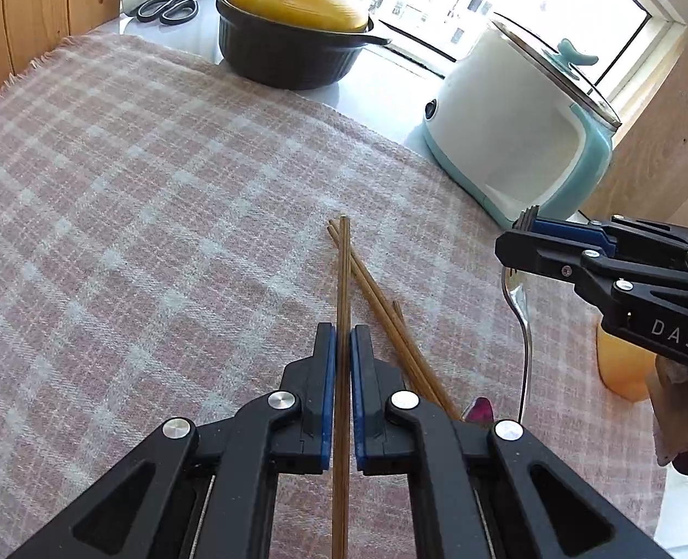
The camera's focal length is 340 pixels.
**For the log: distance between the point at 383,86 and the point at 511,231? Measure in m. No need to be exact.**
approx. 0.29 meters

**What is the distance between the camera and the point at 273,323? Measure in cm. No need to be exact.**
approx. 19 centimeters

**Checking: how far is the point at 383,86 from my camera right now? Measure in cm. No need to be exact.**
approx. 35 centimeters

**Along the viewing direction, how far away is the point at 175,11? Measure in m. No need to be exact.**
approx. 0.30 meters

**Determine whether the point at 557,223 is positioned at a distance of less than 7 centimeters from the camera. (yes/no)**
no

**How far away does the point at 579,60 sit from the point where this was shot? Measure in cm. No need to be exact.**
approx. 20 centimeters

